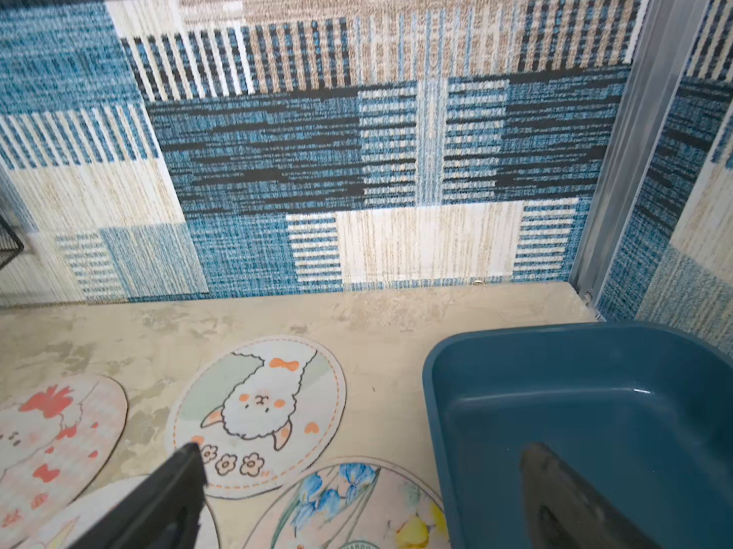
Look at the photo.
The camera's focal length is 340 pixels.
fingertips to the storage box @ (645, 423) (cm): 34.3
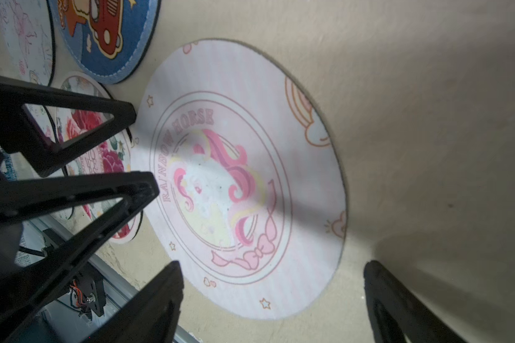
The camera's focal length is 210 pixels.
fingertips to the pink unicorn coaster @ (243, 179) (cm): 5.5
